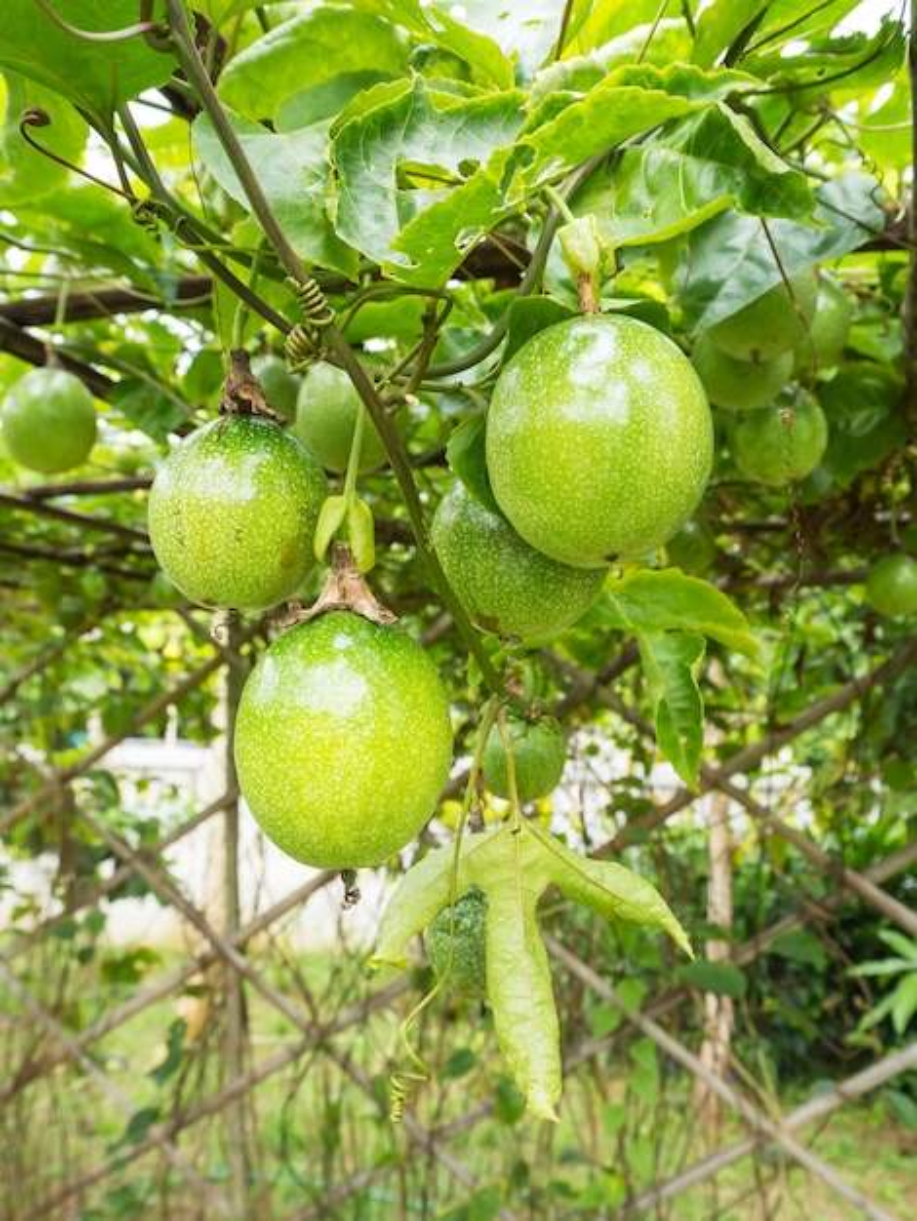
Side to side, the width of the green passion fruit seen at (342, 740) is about 62 millimeters.
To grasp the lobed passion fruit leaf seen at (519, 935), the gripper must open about 95 millimeters.
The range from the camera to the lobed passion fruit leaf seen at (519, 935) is 525 millimeters.
